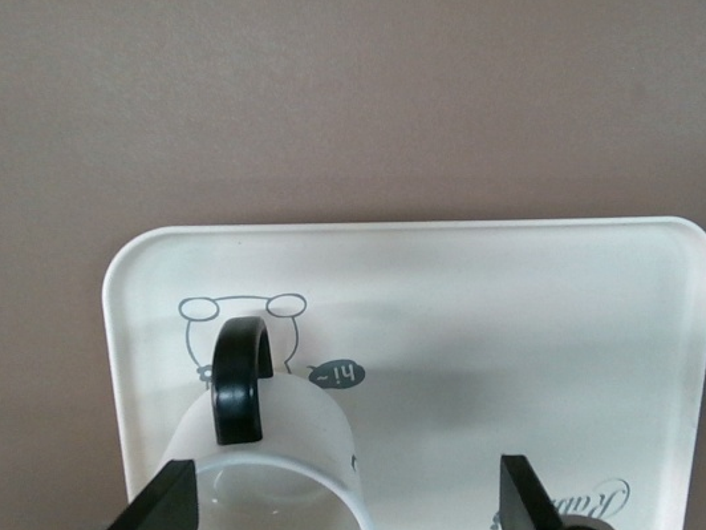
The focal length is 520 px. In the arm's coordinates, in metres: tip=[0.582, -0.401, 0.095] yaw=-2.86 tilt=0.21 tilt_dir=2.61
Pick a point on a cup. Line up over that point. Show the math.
Cup: at (274, 481)
Going straight down, the gripper lands at: (334, 353)
Offset right in the image ≈ -0.034 m
Offset up in the image ≈ -0.067 m
Image right, in the arm's axes = (cos(yaw), sin(yaw)) = (cos(-2.86), sin(-2.86)) = (-0.961, -0.278)
Image up, in the arm's axes = (-sin(yaw), cos(yaw)) = (0.278, -0.961)
Move = offset right · image right + offset up · image up = -0.034 · (-0.961, -0.278) + (-0.067) · (0.278, -0.961) = (0.014, 0.074) m
Target = tip + move = (0.582, -0.401) + (0.014, 0.074) = (0.596, -0.327) m
Distance to move = √(0.014² + 0.074²) = 0.075 m
Lined up already (within 0.02 m)? 0.075 ≥ 0.02, so no
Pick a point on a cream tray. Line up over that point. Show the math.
Cream tray: at (552, 348)
Going straight down, the gripper lands at: (334, 353)
Offset right in the image ≈ 0.117 m
Offset up in the image ≈ -0.007 m
Image right, in the arm's axes = (cos(yaw), sin(yaw)) = (cos(-2.86), sin(-2.86)) = (-0.961, -0.278)
Image up, in the arm's axes = (-sin(yaw), cos(yaw)) = (0.278, -0.961)
Move = offset right · image right + offset up · image up = 0.117 · (-0.961, -0.278) + (-0.007) · (0.278, -0.961) = (-0.114, -0.026) m
Target = tip + move = (0.582, -0.401) + (-0.114, -0.026) = (0.468, -0.427) m
Distance to move = √((-0.114)² + (-0.026)²) = 0.117 m
Lined up already (within 0.02 m)? 0.117 ≥ 0.02, so no
